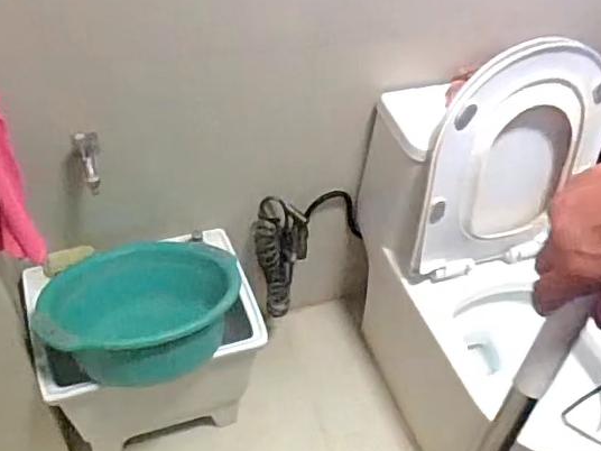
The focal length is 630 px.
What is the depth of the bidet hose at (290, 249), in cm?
145.1
